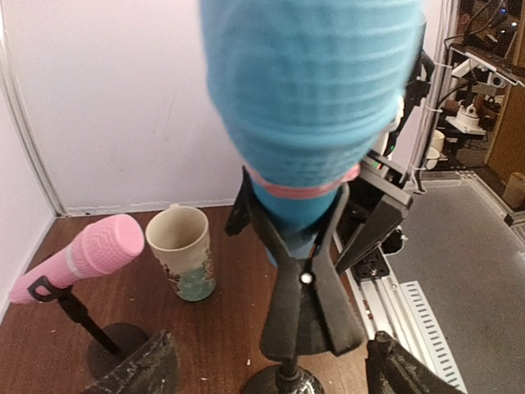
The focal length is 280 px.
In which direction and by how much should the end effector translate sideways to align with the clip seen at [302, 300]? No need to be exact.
Probably 11mm right.

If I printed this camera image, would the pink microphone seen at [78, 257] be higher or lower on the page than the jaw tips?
In the camera image, the pink microphone seen at [78, 257] appears higher than the jaw tips.

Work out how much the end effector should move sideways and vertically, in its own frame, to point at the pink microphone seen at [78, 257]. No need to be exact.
The gripper should go 157mm left and 28mm down.

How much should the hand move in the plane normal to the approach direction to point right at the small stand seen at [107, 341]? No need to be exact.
Move the gripper 229mm left and 212mm down.

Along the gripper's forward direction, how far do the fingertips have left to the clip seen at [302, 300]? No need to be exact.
Around 12mm to go.

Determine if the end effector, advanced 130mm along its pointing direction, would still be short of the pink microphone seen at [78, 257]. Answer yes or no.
No.

